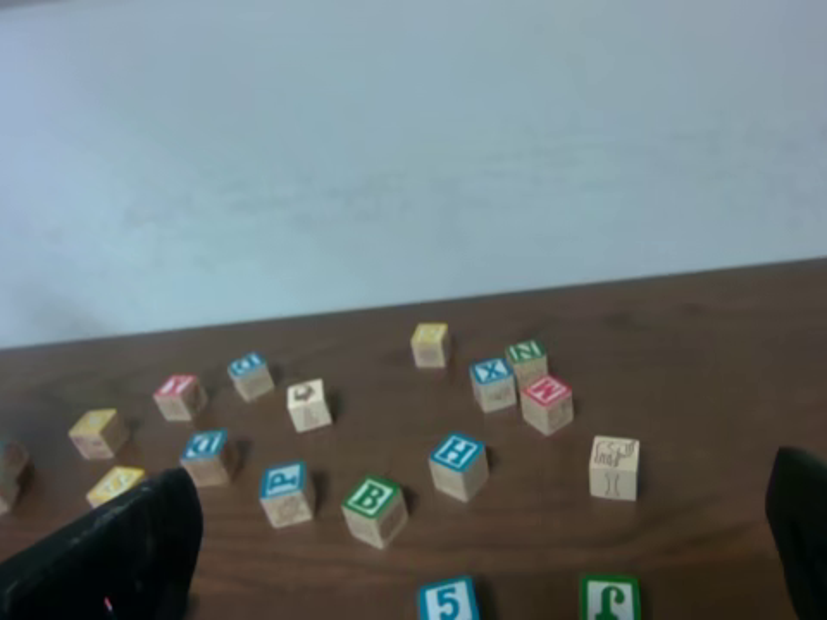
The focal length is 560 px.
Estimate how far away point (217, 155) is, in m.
0.572
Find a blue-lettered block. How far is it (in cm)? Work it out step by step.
Location: (459, 457)
Edge pixels: (431, 453), (486, 478)
Apparent size = √((486 − 431)² + (478 − 453)²) = 60 px
Real size ≈ 4.3 cm
Depth = focal length × real size ÷ apparent size = 560 × 4.3 ÷ 60 = 40.1 cm
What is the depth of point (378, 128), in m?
0.554
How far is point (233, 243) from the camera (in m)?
0.620
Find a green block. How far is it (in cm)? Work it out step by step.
Location: (378, 491)
Edge pixels: (357, 512), (388, 481)
Apparent size = √((388 − 357)² + (512 − 481)²) = 44 px
Real size ≈ 2.7 cm
Depth = focal length × real size ÷ apparent size = 560 × 2.7 ÷ 44 = 34.4 cm
